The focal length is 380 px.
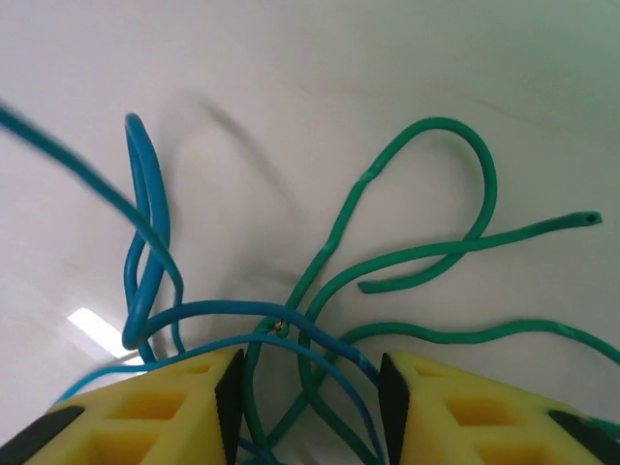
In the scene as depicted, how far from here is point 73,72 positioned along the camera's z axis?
0.325 feet

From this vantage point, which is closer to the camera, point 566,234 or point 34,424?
point 34,424

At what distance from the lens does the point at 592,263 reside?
103mm

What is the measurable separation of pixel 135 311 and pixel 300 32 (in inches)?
3.30

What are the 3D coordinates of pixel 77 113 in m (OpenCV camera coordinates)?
(-0.060, -0.031, 0.099)

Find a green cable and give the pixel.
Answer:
(441,122)

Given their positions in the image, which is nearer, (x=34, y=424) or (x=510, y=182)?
(x=34, y=424)

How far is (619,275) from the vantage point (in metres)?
0.103

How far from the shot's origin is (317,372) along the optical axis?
98mm

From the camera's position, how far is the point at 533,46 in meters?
0.104

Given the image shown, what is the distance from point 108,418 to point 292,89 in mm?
84

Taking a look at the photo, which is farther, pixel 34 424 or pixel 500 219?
pixel 500 219

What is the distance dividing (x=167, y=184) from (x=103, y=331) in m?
0.041

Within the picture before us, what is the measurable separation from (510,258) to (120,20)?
0.399ft

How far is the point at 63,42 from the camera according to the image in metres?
0.099

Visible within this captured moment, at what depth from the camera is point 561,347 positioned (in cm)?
10.2

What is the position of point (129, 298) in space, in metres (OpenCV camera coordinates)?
(-0.046, 0.017, 0.097)

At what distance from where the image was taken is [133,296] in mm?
96
